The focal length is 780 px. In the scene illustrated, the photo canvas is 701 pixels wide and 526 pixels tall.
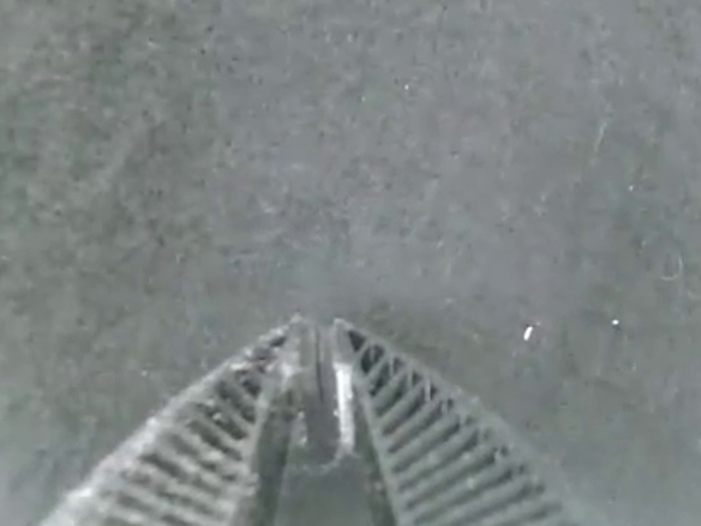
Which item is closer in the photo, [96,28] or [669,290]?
[96,28]

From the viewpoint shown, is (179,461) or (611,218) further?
(611,218)

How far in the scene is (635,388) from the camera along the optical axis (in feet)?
0.528

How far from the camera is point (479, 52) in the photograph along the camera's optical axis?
158mm

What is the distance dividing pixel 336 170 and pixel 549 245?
0.047 metres

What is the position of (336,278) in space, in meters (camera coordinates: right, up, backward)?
(-0.003, -0.003, -0.148)

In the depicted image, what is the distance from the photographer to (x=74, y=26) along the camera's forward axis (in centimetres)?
13.9

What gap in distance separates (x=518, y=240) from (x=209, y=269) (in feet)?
0.202

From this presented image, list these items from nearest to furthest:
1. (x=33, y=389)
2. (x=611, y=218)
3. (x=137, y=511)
(x=137, y=511)
(x=33, y=389)
(x=611, y=218)

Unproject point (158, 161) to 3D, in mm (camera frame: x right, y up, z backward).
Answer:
(-35, 18, -141)

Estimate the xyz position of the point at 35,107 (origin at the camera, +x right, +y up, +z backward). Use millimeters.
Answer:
(-55, 27, -137)

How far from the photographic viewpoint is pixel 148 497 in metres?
0.091

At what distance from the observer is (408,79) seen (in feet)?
0.504

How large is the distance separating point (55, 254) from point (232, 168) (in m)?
0.034

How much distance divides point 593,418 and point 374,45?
8.7 centimetres

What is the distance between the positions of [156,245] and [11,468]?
44 millimetres

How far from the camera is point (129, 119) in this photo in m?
0.140

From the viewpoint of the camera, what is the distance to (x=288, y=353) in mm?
120

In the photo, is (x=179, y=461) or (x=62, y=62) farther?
(x=62, y=62)

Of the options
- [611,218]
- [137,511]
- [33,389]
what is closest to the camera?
[137,511]

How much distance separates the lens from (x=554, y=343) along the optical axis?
0.516 feet

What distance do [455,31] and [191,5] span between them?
0.172 feet

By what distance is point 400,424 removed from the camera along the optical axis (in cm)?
10.6
